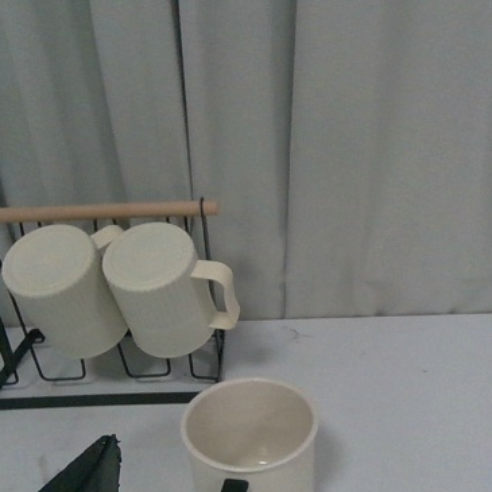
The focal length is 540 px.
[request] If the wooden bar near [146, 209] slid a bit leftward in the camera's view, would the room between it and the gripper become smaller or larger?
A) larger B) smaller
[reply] A) larger
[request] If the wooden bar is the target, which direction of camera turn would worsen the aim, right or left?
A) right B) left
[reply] A) right
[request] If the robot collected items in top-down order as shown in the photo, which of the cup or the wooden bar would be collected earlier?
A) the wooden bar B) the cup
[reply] A) the wooden bar
